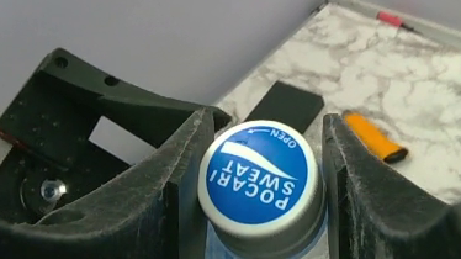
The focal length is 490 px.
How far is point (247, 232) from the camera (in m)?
0.109
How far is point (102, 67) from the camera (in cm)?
76.6
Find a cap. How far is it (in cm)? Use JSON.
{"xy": [259, 176], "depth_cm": 11.3}
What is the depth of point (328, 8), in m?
1.035
